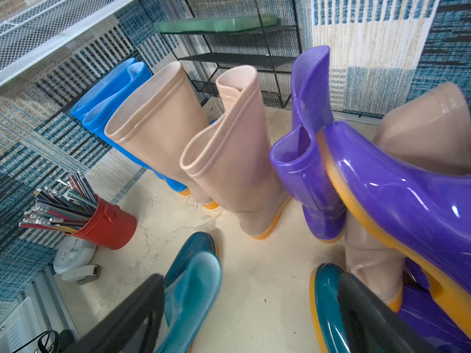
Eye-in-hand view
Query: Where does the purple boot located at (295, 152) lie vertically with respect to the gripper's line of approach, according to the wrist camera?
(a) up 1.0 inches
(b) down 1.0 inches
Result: a
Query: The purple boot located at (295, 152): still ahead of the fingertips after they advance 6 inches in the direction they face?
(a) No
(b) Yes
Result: a
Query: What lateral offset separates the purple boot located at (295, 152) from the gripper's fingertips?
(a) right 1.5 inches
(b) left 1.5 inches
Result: a
